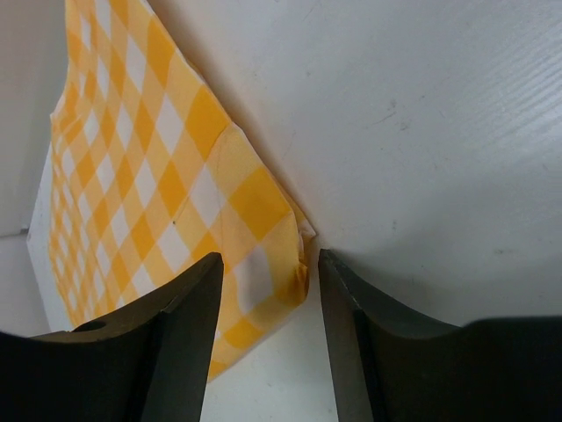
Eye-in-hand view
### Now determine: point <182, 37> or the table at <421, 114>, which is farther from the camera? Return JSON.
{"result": "point <182, 37>"}

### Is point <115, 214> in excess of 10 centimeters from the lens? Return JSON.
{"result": true}

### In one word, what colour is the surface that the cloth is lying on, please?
Grey

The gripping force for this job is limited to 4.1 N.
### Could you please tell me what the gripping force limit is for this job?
The gripping force limit for this job is 4.1 N.

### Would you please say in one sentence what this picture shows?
The picture shows a dark two-fingered gripper at the folded corner of a yellow and white checked cloth on a pale grey surface.

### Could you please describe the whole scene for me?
A yellow and white checked cloth lies on a plain, pale grey surface. Two dark gripper fingers reach in from the bottom of the view, on either side of a folded corner of the cloth.

